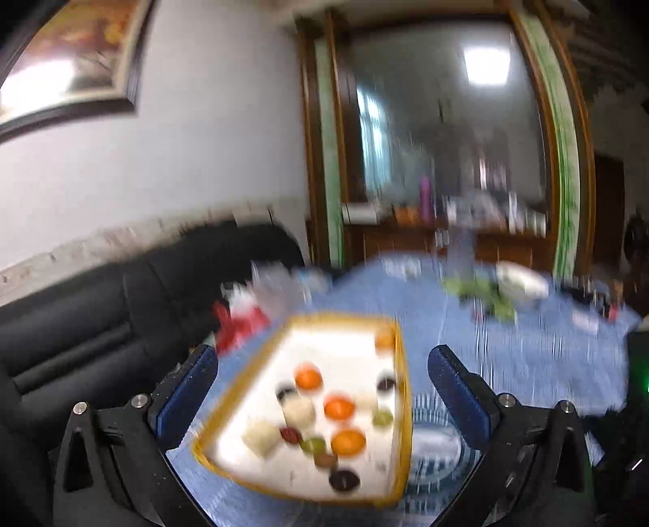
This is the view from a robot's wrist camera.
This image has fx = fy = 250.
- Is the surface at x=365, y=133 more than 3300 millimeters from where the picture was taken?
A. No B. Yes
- A. No
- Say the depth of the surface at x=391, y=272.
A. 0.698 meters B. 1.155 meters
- A. 0.698 meters
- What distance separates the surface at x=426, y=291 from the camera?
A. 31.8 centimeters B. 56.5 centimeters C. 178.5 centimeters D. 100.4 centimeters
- B. 56.5 centimeters
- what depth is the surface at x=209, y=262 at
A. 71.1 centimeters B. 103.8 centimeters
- B. 103.8 centimeters
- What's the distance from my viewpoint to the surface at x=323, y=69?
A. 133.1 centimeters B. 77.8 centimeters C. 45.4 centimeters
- A. 133.1 centimeters
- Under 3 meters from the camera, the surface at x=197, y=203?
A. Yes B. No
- A. Yes
